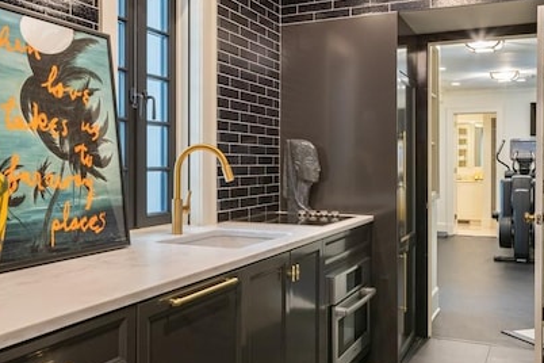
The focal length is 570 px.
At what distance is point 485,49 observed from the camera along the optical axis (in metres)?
6.09

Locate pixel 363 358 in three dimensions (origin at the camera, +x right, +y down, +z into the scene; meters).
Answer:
(0.51, 0.98, 3.20)

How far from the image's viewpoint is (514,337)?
3867mm

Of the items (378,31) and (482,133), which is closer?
(378,31)

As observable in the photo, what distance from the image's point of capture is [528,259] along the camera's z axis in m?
6.92

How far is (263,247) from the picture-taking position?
6.71 feet

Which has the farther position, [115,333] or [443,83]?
[443,83]

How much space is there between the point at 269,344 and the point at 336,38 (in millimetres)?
1974

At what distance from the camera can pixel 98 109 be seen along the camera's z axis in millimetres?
1979

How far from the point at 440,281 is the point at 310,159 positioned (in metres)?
3.08

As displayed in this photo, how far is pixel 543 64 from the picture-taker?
2835mm

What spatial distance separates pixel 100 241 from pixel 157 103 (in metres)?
0.97

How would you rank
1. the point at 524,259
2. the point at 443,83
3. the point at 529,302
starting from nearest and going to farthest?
the point at 529,302
the point at 524,259
the point at 443,83

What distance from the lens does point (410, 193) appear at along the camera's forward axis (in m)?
3.67

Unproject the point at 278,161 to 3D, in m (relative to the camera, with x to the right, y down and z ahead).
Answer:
(0.04, -0.12, 3.56)

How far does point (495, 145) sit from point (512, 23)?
7339 mm

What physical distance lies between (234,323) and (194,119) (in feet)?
4.15

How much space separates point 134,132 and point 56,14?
71 centimetres

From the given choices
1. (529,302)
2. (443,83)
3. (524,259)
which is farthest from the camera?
(443,83)

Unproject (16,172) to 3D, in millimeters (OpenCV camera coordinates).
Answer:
(-747, -26, 1652)

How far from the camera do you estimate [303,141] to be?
11.0 feet

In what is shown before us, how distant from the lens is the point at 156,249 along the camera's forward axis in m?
2.01

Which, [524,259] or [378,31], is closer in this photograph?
[378,31]
